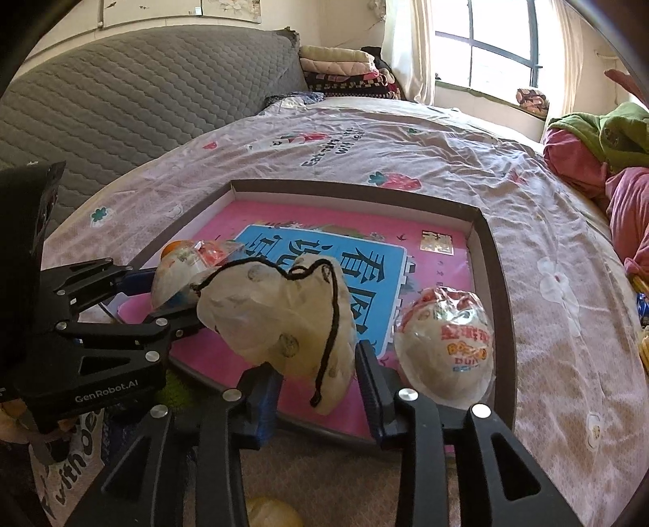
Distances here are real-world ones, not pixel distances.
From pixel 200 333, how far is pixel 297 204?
18.4 cm

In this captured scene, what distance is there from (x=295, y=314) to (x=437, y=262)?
0.148m

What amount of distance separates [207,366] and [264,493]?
0.089 m

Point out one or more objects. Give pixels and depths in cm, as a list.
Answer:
- bed (406,141): 46.4 cm
- cream drawstring pouch (284,320): 10.2 cm

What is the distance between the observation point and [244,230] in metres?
0.255

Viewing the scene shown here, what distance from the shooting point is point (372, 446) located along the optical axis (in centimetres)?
8.5

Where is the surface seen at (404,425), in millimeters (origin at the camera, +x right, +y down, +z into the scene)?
(26, 44, 66)

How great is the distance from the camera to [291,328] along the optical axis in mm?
102

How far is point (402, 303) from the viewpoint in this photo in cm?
17.0

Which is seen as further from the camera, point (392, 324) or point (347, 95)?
point (347, 95)

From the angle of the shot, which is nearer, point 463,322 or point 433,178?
point 463,322

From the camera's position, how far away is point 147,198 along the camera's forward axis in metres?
0.340

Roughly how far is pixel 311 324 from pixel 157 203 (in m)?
0.365

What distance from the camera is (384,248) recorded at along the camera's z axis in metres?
0.215

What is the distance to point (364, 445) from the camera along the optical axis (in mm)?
85

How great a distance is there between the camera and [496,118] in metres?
1.656

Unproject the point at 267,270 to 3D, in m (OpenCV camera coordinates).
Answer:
(-0.024, -0.006, 0.107)

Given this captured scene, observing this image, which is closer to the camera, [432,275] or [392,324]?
[392,324]
